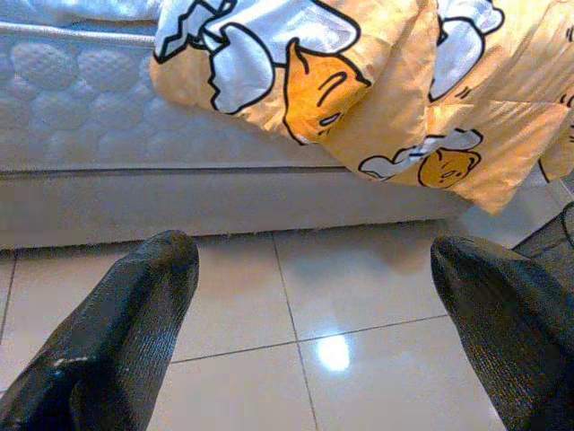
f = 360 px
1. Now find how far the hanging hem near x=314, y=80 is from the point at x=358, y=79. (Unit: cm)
6
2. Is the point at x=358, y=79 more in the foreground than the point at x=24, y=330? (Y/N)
Y
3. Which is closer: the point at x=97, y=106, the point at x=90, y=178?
point at x=97, y=106
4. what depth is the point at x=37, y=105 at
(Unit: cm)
47
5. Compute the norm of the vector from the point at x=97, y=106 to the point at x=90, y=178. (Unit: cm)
15
